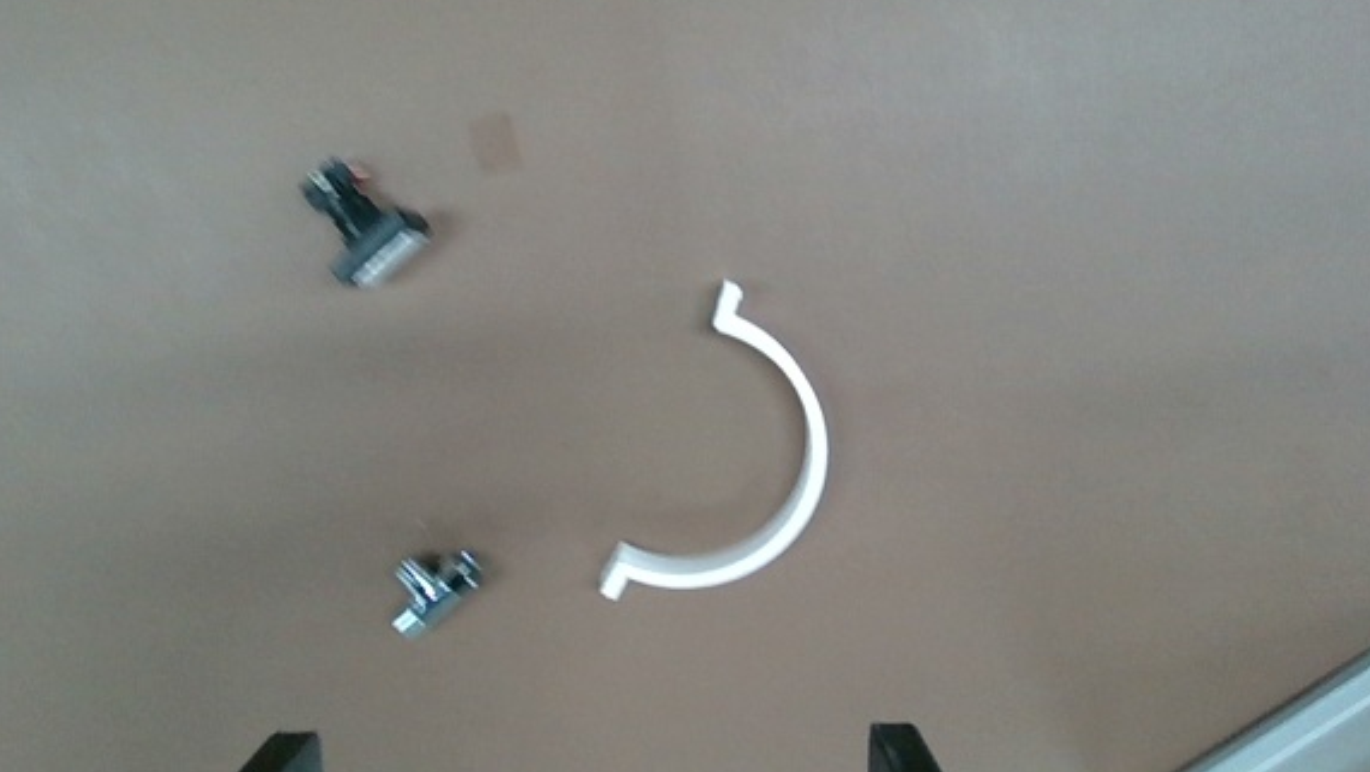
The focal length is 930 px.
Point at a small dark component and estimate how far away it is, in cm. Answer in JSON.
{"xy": [380, 241], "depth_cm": 49.2}
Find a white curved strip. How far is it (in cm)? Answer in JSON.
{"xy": [633, 566], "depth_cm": 54.1}
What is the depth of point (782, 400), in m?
0.533
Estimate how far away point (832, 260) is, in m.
0.516
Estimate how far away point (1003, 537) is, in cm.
55.0
